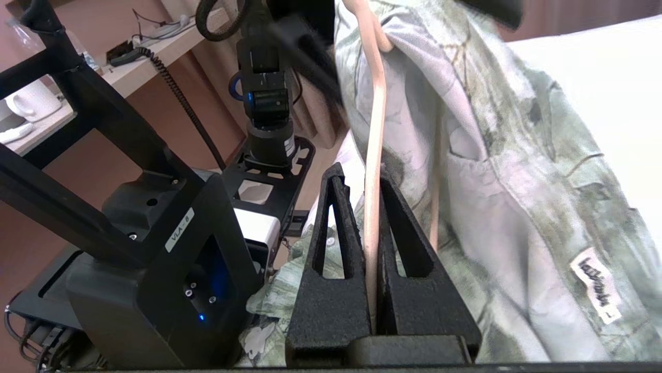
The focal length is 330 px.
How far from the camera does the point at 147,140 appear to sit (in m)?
0.260

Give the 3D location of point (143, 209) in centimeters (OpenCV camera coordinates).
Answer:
(-14.6, 1.7, 25.4)

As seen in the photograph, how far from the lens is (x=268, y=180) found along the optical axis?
2.097ft

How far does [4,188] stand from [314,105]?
1.570m

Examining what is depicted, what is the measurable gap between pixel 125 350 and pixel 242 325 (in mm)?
141

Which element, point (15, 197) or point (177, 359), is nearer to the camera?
point (15, 197)

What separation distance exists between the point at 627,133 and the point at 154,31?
1.720m

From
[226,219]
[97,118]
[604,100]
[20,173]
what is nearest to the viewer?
[20,173]

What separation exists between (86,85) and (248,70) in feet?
1.025

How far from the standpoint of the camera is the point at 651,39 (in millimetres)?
526

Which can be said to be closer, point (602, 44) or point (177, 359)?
point (177, 359)

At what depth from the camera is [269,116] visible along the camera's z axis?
0.587m

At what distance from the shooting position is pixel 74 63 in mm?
224

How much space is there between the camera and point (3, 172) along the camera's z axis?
18.3cm

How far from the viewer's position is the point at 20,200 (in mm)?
195

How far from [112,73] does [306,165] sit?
0.923 m

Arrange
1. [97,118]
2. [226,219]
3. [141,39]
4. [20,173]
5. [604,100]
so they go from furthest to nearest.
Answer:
[141,39], [604,100], [226,219], [97,118], [20,173]

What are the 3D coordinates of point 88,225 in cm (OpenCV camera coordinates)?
(-15.8, 2.5, 21.2)

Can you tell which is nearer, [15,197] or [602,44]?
[15,197]

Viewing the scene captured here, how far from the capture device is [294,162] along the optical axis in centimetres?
67.1

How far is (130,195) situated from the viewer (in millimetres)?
264

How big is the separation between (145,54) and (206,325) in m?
1.177

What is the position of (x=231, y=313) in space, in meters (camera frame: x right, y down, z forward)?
(-0.126, 0.161, 0.419)
